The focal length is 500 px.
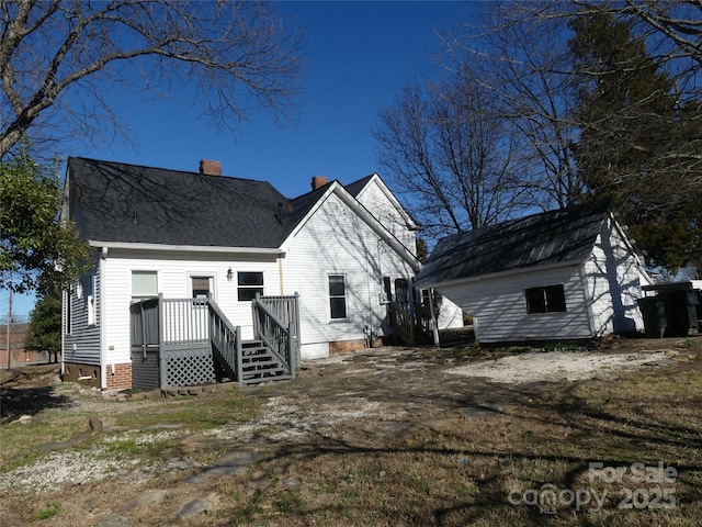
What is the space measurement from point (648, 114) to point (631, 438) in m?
10.2

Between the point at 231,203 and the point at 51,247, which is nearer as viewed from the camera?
the point at 51,247

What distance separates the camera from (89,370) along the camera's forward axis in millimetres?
15523

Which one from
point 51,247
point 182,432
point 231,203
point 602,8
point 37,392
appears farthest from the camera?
point 231,203

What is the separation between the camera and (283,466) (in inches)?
200

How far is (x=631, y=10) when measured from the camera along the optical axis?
1130 centimetres

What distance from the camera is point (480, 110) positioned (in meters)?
14.5

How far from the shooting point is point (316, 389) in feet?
33.8

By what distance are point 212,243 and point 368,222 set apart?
23.1ft

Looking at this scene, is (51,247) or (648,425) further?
(51,247)

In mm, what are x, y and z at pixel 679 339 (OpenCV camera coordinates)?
(8851, 2054, 13523)

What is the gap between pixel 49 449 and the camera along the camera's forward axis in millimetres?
6770

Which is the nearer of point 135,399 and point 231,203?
point 135,399

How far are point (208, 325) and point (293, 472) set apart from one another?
29.3 ft

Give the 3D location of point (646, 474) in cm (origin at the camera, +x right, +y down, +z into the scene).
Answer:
(235, 168, 400)

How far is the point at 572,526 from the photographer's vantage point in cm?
327

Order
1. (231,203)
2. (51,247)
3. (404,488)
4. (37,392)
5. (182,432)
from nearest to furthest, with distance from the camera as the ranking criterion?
(404,488) < (182,432) < (51,247) < (37,392) < (231,203)

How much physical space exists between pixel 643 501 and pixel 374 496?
76.9 inches

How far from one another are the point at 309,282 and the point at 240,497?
14861 millimetres

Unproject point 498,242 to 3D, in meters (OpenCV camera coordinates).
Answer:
(5.26, -0.76, 17.89)

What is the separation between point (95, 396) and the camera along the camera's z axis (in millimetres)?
13039

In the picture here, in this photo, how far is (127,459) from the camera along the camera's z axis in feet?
19.4

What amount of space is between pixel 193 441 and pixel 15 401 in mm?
8982
